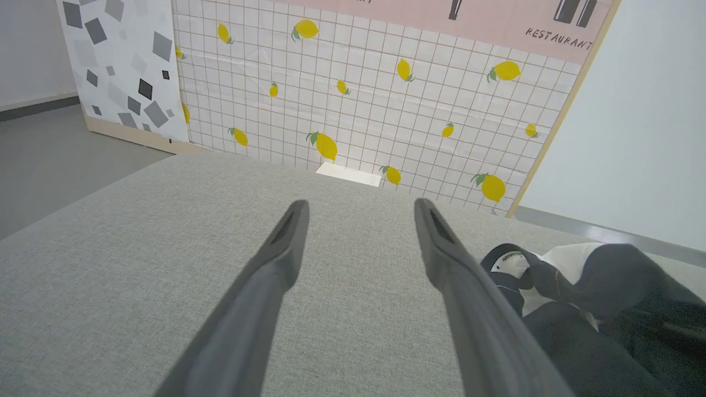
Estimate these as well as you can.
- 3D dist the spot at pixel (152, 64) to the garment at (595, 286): 1295 mm.
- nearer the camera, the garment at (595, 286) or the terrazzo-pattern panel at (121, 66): The garment.
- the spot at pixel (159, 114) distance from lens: 1066 mm.
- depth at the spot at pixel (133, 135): 1150 mm.
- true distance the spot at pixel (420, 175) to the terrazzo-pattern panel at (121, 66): 1185 mm.
